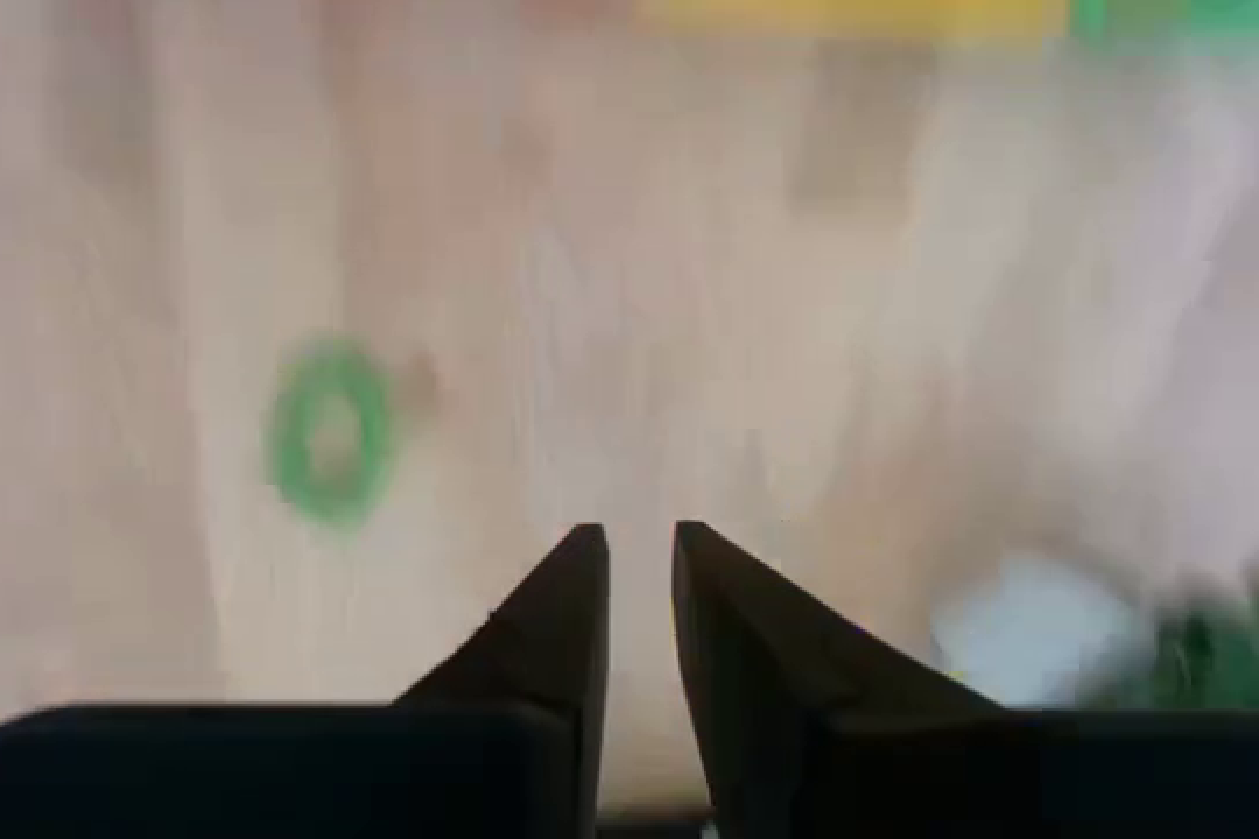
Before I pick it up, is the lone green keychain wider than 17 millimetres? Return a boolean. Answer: true
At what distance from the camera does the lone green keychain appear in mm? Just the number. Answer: 246
